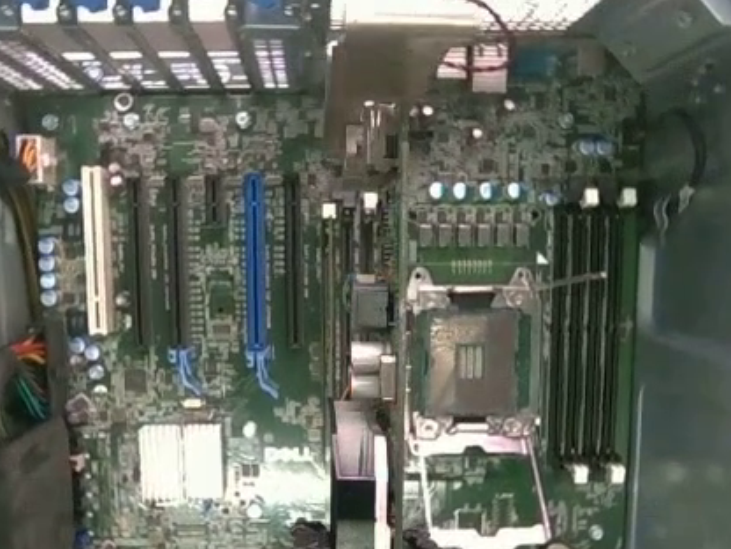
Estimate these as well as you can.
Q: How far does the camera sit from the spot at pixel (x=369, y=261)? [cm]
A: 37.1 cm
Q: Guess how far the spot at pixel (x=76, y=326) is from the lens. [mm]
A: 359 mm
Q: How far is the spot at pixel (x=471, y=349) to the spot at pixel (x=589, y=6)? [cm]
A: 17.3 cm
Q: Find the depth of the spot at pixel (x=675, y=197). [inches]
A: 13.8 in
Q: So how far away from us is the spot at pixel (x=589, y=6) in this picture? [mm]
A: 306 mm
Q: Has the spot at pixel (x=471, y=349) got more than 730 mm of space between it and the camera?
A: No
